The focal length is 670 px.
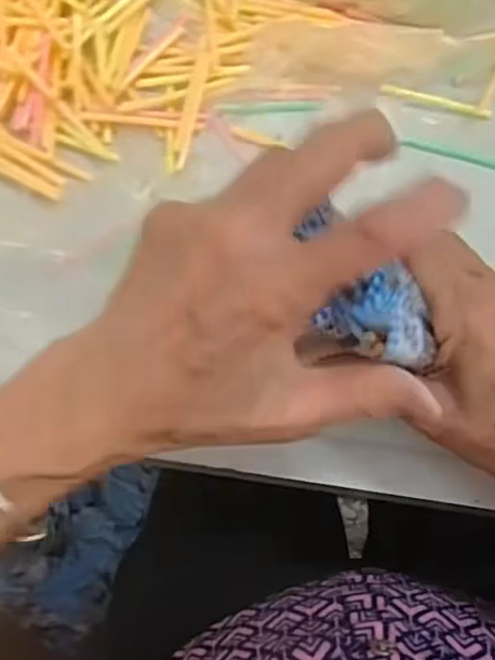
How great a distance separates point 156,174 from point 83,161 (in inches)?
1.64

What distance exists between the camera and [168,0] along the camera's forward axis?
0.417 meters

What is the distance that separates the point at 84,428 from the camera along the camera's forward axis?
0.236 m

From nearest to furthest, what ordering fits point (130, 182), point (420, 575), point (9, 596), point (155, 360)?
point (155, 360) < point (130, 182) < point (420, 575) < point (9, 596)

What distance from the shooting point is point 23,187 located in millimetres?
385

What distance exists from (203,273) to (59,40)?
227mm

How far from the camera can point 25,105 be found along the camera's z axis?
395mm

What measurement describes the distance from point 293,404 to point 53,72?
0.818 ft

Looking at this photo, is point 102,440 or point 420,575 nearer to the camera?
point 102,440

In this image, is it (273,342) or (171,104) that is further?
(171,104)

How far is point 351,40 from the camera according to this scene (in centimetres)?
36.9

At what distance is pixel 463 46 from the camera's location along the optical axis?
0.377 metres

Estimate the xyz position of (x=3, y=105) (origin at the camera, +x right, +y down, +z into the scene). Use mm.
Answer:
(-127, -115, 395)

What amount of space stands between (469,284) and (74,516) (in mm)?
763

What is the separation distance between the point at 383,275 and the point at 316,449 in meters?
0.124

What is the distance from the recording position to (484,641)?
1.079 ft

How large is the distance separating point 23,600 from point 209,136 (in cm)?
70.7

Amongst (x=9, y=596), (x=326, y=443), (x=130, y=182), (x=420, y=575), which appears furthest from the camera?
(x=9, y=596)

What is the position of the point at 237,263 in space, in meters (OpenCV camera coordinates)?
(-0.003, -0.021, 0.226)

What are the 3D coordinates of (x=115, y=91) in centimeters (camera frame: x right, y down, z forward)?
(-6.8, -12.4, 39.0)

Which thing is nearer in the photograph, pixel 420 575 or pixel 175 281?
pixel 175 281

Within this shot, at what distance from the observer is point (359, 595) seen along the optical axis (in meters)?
0.359

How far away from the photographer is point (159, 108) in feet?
1.298
